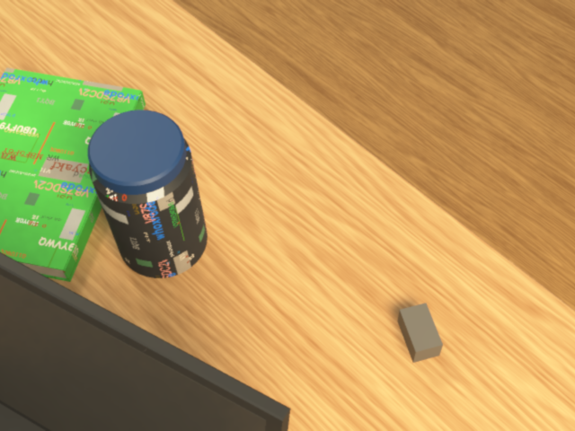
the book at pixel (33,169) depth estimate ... 73.7cm
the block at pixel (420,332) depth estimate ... 64.1cm
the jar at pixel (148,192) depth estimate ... 59.3cm
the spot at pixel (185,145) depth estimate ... 61.3cm
